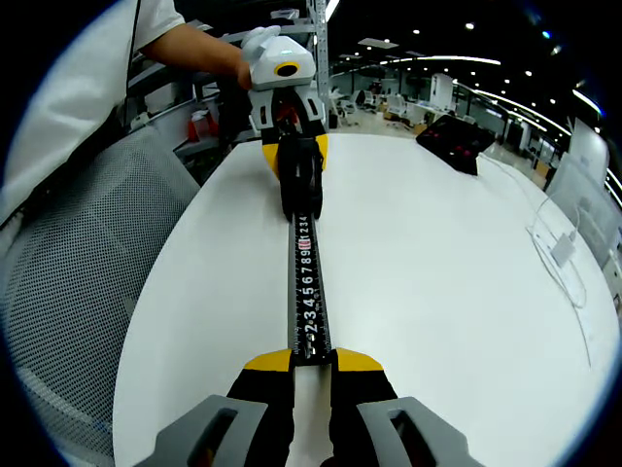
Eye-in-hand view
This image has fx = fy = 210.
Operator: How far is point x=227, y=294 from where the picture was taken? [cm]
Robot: ~16.1 cm
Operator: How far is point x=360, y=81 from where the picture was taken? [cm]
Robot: ~392.0 cm
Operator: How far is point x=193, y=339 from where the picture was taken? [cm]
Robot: ~13.0 cm
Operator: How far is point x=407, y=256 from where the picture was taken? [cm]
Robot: ~18.9 cm
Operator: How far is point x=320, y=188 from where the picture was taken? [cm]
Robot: ~20.5 cm
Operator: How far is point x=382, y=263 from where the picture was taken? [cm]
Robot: ~18.4 cm
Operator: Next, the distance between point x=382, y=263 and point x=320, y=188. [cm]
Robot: ~9.7 cm
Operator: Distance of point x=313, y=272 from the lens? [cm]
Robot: ~16.0 cm
